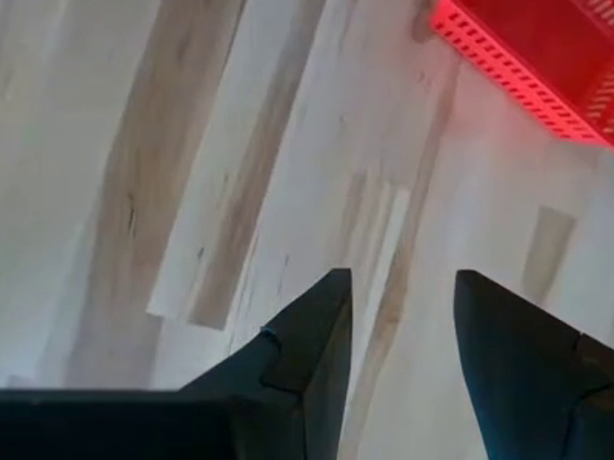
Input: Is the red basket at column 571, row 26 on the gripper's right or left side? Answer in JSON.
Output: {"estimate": "right"}
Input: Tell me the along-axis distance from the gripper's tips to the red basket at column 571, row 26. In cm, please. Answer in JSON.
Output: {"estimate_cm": 27.9}
